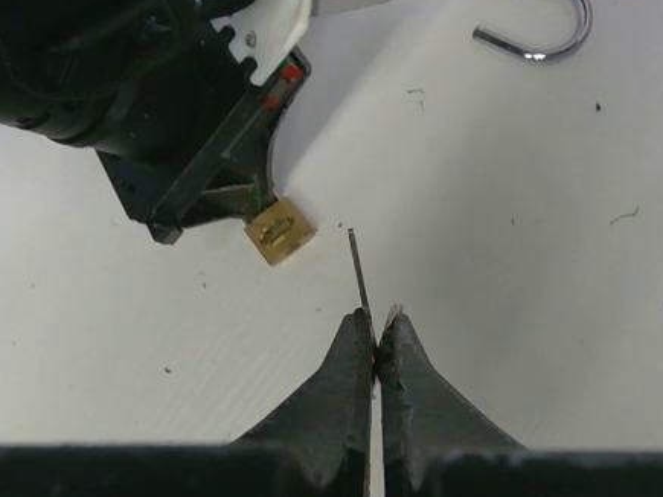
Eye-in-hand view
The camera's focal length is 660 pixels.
Input: What is the true 3D distance from the small padlock located at column 279, row 232 to the thin key located at column 357, row 266? (in millimeters) Leave out the unit.
Output: 46
Input: What is the true 3D distance from the spot at column 244, row 14 to the spot at column 12, row 243? (in millimeters) Leave out the unit.
Output: 233
Input: What is the true 3D distance from the spot at column 243, row 162 to the spot at column 333, row 322? (in millimeters) Leave out the unit.
Output: 99
Input: What is the true 3D distance from the spot at column 467, row 105 to the spot at column 133, row 435? (in millimeters) Leave out the unit.
Output: 259
Input: Out of the spot at column 244, row 14 and the thin key located at column 357, row 266, which is closer in?
Output: spot at column 244, row 14
